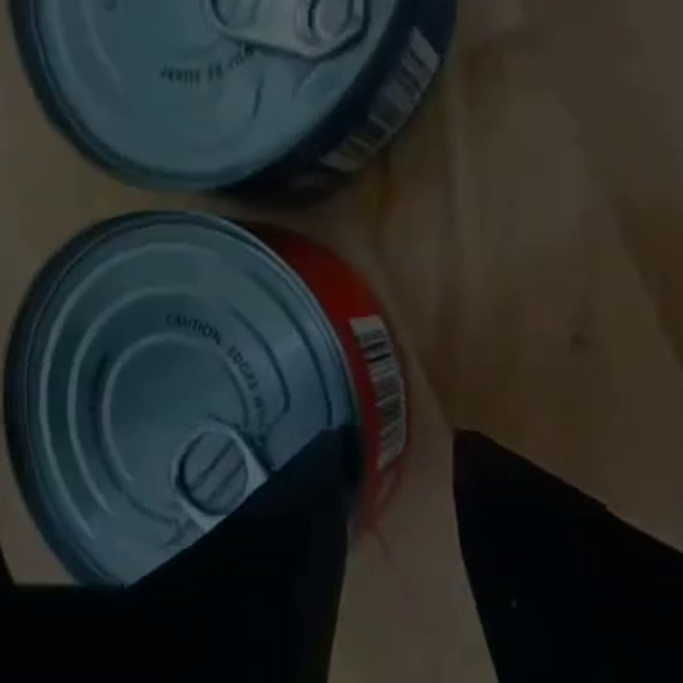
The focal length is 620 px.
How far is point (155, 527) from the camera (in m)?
0.12
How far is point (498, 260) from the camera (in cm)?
12.3
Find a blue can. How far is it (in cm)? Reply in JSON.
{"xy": [235, 73], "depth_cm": 10.5}
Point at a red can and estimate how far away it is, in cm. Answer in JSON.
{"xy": [176, 395], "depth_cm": 12.1}
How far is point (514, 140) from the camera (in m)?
0.12
